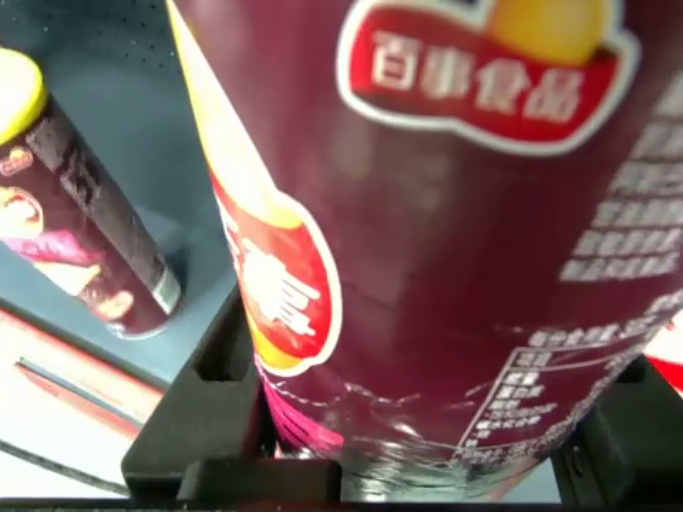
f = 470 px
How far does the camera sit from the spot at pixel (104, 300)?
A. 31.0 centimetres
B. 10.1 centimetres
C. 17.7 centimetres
A
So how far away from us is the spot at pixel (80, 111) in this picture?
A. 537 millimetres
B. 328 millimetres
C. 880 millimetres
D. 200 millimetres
A
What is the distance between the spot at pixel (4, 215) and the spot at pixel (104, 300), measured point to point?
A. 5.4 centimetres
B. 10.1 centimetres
B
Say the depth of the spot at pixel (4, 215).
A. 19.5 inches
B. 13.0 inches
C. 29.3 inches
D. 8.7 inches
D
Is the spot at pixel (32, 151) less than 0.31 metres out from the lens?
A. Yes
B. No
A
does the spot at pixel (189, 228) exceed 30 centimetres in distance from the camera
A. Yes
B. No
A
